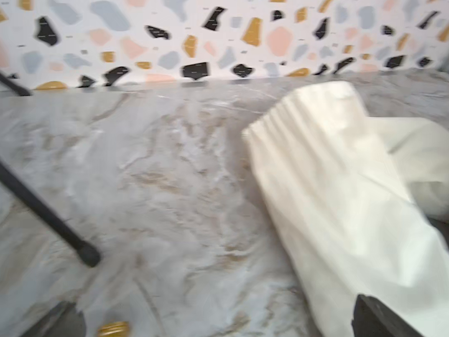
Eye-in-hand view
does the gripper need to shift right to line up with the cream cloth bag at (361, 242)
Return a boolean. True
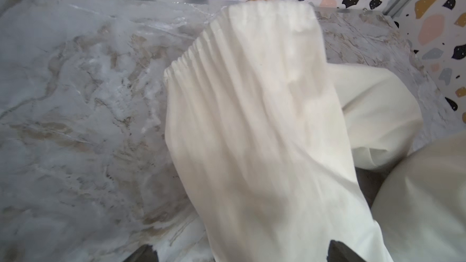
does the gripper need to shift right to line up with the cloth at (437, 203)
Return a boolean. True
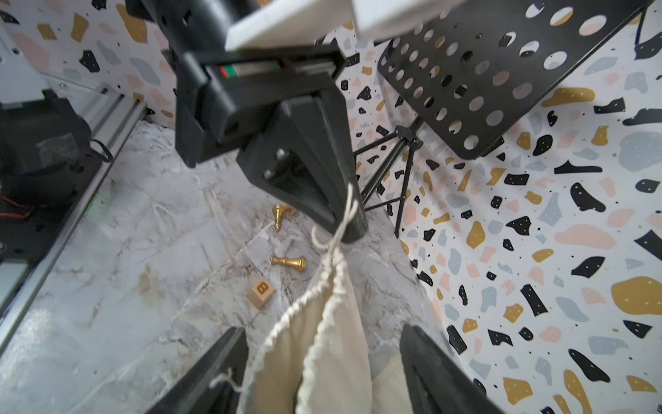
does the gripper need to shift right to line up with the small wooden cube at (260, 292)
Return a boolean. False
